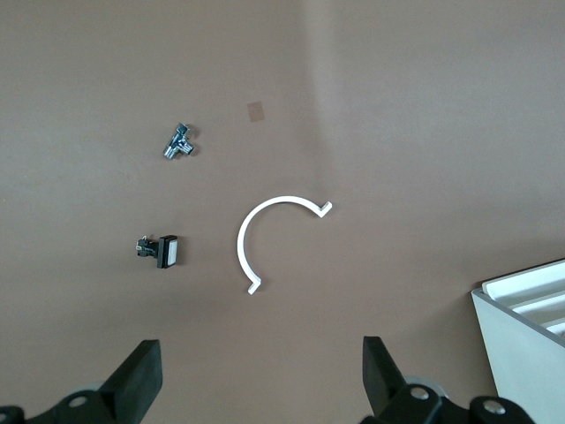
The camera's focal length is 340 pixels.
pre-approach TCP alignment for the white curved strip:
Right by 10 mm and up by 54 mm
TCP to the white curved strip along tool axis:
406 mm
